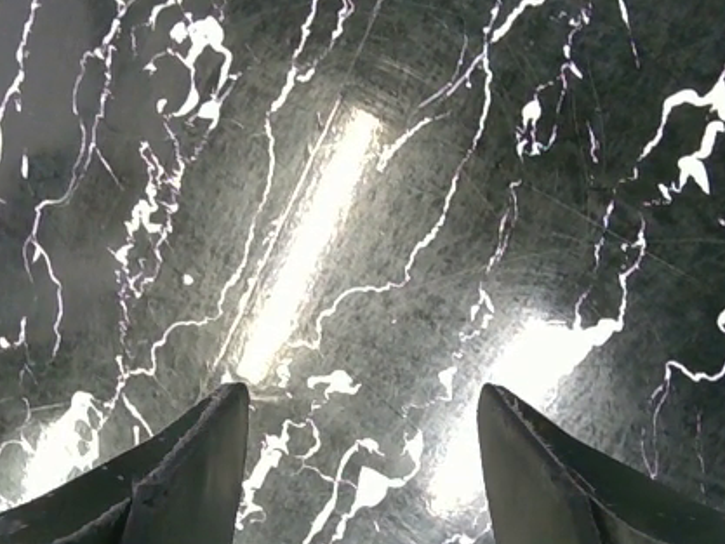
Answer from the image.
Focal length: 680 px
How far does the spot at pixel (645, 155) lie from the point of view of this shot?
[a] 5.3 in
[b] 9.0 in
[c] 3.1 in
b
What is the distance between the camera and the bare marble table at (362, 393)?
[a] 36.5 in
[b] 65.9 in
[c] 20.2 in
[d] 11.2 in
d
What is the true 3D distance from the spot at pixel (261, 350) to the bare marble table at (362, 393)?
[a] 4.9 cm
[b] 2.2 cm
a
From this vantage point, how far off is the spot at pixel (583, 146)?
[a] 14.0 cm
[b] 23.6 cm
b
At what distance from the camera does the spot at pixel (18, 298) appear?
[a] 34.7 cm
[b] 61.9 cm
a
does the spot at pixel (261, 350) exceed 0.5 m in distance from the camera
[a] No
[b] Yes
a
